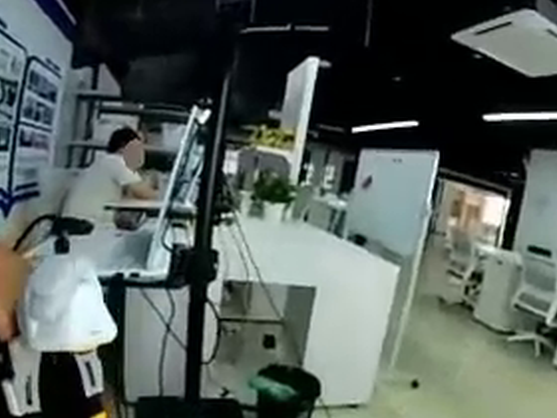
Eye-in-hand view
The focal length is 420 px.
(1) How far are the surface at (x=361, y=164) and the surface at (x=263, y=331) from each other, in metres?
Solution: About 1.360 m.
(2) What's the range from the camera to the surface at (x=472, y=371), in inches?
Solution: About 101.5 in.
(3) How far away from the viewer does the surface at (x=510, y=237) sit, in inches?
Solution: About 192.8 in.
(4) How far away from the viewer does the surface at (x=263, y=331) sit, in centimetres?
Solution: About 274.4 cm.
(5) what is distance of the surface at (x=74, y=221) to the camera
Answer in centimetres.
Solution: About 85.4 cm.
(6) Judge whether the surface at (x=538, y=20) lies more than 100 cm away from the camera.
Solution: Yes.
